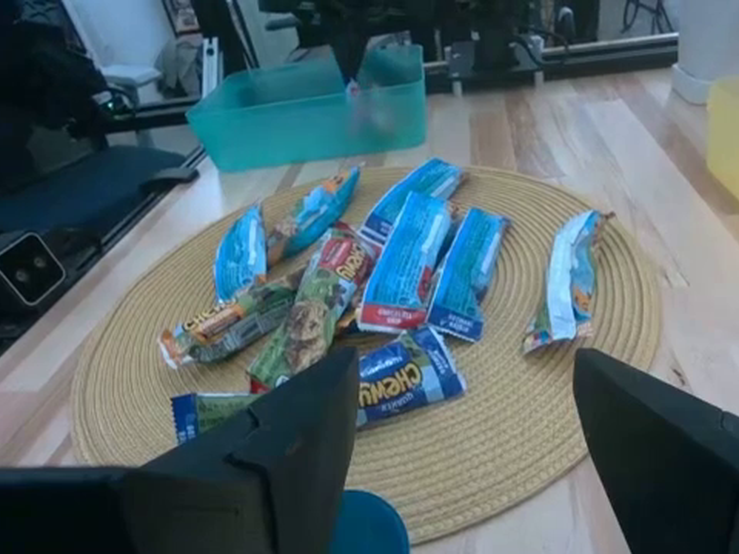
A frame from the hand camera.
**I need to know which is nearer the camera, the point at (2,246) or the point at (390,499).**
The point at (390,499)

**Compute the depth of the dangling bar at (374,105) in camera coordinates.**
51.6 cm

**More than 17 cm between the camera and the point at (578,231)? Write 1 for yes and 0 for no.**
1

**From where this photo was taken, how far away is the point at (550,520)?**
18.2 cm

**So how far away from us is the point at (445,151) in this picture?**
49.9 cm

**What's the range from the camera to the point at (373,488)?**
21.3 cm

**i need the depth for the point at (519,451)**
21.0 cm

